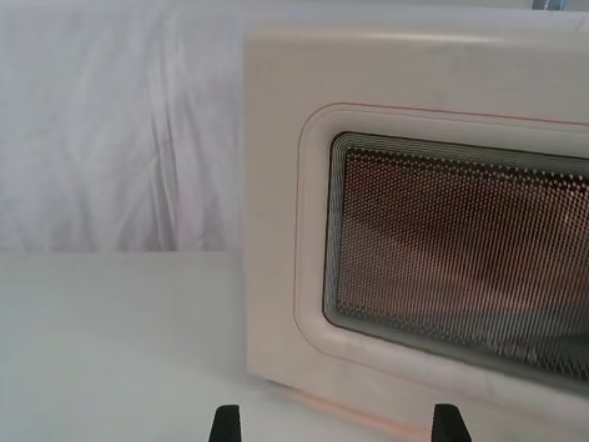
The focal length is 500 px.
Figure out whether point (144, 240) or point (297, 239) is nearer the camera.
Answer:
Point (297, 239) is nearer.
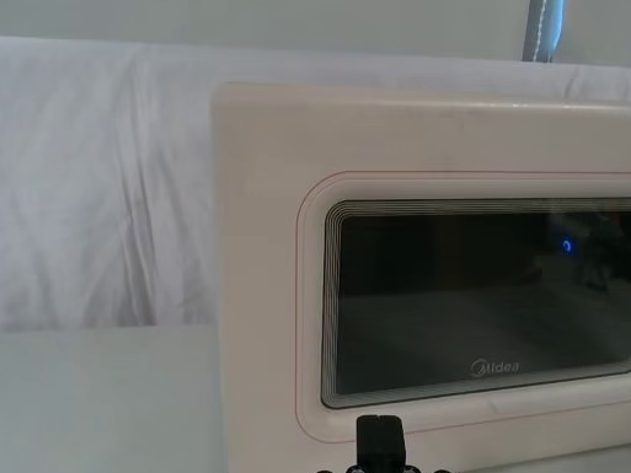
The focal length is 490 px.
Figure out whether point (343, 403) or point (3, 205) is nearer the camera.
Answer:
Point (343, 403) is nearer.
